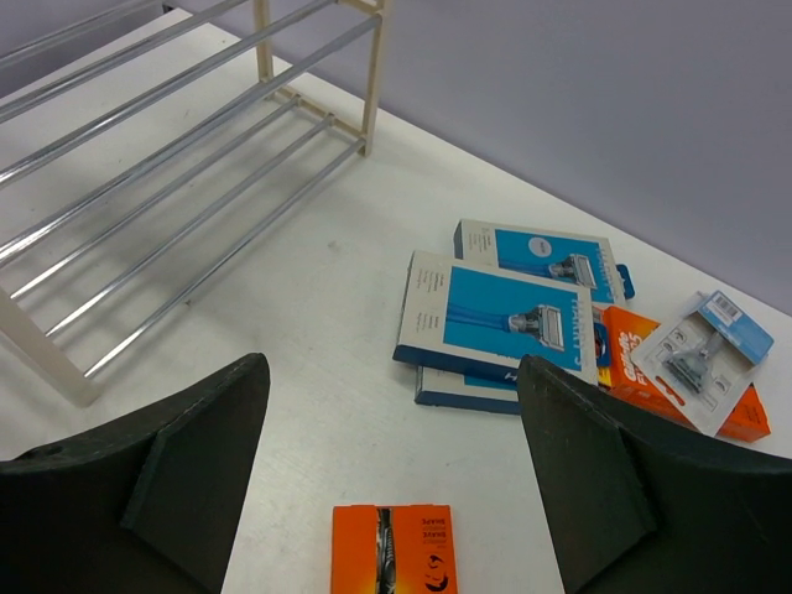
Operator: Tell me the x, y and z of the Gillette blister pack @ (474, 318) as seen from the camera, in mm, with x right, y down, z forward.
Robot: [77, 22, 467]
